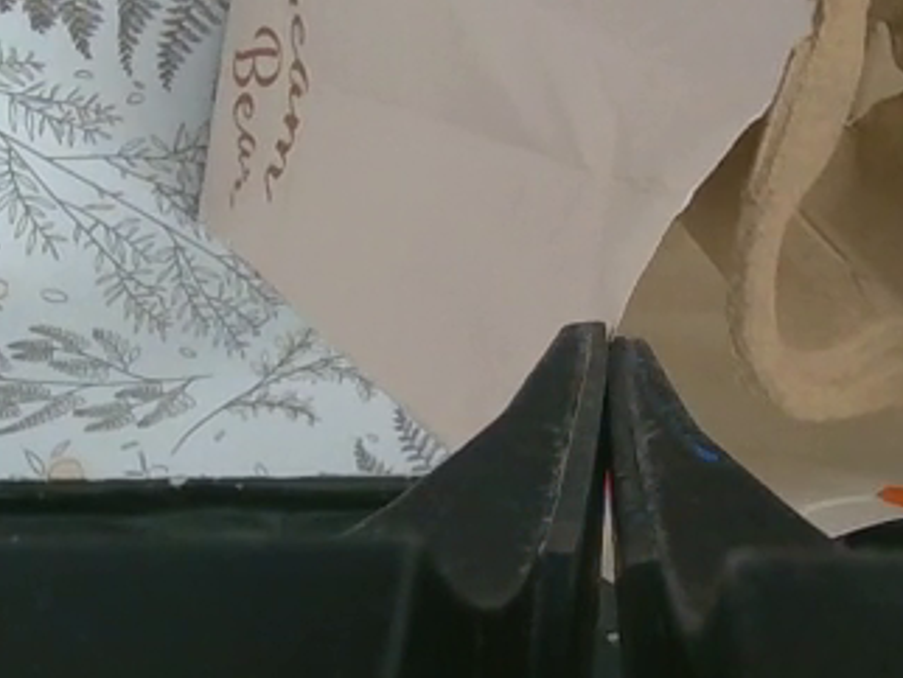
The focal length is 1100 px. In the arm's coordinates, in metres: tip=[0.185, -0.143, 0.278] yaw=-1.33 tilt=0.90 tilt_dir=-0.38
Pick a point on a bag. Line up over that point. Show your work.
Bag: at (466, 79)
Going straight down, the gripper lands at: (140, 156)
Offset right in the picture ≈ 0.018 m
Offset up in the picture ≈ 0.034 m
Picture right, in the arm's axes = (cos(yaw), sin(yaw)) = (cos(-1.33), sin(-1.33)) = (0.238, -0.971)
Picture up, in the arm's axes = (-sin(yaw), cos(yaw)) = (0.971, 0.238)
Move = offset right × picture right + offset up × picture up = 0.018 × (0.238, -0.971) + 0.034 × (0.971, 0.238) = (0.037, -0.009) m
Target = tip + move = (0.185, -0.143) + (0.037, -0.009) = (0.222, -0.152) m
Length of the move = √(0.037² + (-0.009)²) = 0.038 m
Already lined up (within 0.02 m)? 0.038 ≥ 0.02, so no
